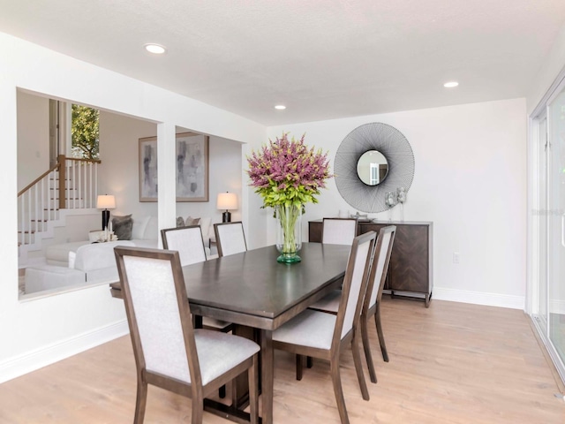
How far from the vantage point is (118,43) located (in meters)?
2.55

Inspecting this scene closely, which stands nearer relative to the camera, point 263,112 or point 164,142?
point 164,142

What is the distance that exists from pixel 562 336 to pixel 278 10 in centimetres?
292

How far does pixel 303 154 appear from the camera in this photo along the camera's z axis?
96.1 inches

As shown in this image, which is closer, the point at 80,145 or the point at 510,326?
the point at 510,326

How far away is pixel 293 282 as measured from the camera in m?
2.00

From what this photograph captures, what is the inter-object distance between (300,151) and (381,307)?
2.33m

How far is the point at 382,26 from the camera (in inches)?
91.0

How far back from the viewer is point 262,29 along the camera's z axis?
2354 millimetres

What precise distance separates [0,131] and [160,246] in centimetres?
184

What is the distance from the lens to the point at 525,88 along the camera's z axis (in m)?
3.58

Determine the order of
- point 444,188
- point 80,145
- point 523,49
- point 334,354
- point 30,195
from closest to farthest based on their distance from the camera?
1. point 334,354
2. point 523,49
3. point 444,188
4. point 30,195
5. point 80,145

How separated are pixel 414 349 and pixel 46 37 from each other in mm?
3551

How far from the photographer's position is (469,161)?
4199 millimetres

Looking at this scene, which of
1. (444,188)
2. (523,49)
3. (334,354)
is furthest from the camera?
(444,188)

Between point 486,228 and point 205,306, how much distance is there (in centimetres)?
368

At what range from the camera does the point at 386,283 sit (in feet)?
13.9

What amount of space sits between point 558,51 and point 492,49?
404 millimetres

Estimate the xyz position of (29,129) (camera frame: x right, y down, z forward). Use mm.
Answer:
(-4840, -1579, 6887)

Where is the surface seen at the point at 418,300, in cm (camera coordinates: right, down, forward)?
(159, 104, 422)

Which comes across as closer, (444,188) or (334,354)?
(334,354)

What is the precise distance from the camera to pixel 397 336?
3.14 metres

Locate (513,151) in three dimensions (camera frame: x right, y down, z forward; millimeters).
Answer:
(2552, -668, 3979)
